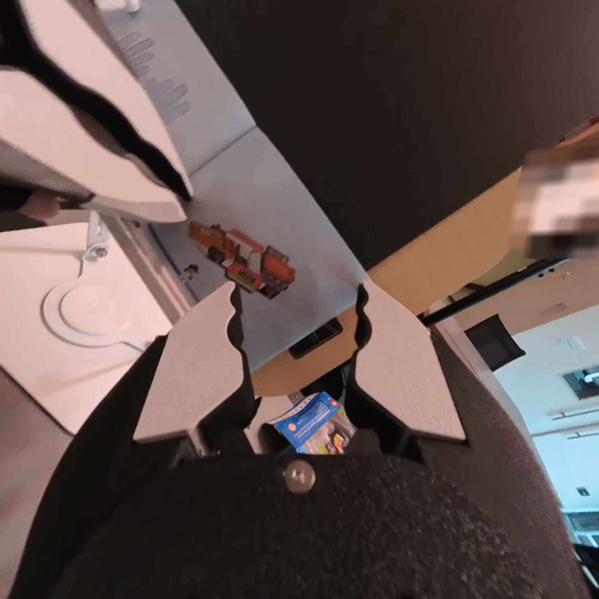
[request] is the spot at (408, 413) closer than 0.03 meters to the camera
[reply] No.
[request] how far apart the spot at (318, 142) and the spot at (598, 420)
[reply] ~5756 millimeters.
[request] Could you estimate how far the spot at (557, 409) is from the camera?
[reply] ~3759 millimeters.
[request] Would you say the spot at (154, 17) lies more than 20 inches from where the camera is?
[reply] No.
